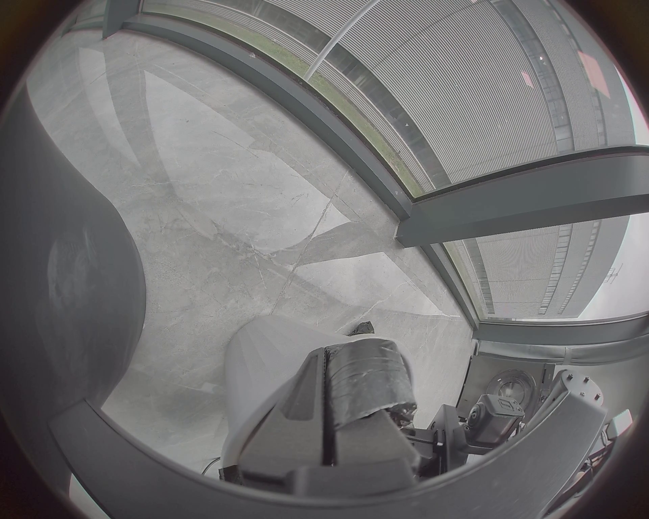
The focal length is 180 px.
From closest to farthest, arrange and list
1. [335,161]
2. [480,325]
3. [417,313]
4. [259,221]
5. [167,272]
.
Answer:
[167,272]
[259,221]
[335,161]
[417,313]
[480,325]

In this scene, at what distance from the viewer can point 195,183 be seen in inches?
10.15

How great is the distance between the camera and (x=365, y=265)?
1.580ft

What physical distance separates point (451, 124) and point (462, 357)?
1.564m

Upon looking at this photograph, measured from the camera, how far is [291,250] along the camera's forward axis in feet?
1.186

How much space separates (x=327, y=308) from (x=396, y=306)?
28.4 cm

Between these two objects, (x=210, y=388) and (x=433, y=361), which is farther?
(x=433, y=361)

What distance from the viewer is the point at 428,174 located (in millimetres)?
483

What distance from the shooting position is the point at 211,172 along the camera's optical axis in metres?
0.274

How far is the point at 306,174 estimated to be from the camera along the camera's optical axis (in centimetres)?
39.3

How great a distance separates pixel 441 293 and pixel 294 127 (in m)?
0.956

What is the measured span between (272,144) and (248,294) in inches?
13.19

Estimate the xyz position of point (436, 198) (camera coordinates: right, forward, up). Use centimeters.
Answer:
(35.9, 48.2, 19.5)

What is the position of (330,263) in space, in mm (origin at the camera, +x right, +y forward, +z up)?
(13, 415, -8)

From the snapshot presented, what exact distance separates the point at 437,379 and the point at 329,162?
117.9cm

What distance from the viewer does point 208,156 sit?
270 millimetres

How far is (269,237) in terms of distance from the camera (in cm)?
33.6

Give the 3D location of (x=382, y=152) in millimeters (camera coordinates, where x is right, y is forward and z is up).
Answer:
(188, 494, 347)

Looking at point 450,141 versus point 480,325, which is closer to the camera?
point 450,141

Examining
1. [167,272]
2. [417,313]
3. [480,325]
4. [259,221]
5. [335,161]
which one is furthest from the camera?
[480,325]

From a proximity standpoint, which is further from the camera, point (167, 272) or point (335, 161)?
point (335, 161)

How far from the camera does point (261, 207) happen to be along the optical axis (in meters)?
0.329

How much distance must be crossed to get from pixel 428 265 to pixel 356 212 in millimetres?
486
